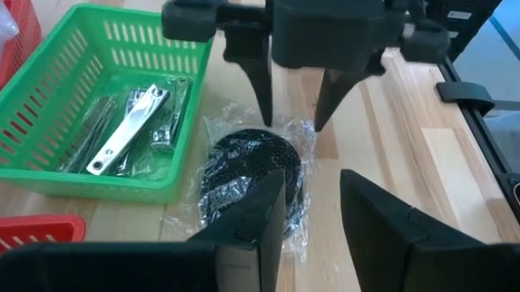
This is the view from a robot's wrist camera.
Moving forward 7.1 inches along where it's aimed, does the hand stay short of the red basket located at <20, 46>? Reply YES or NO.
=> NO
Relative to the gripper, where exactly is the green basket located at <104, 50>: left/right, above/below, ahead/behind in inches?
=> 6.8 to the left / 1.4 up / 6.6 forward
Please report the left/right offset of the black disc from the gripper. In inches, please.
=> 1.6 to the left
Ignoring left-right and up-down, how far ahead of the fingers along the tool axis is the black disc in inches? Digits only.
=> 4.6
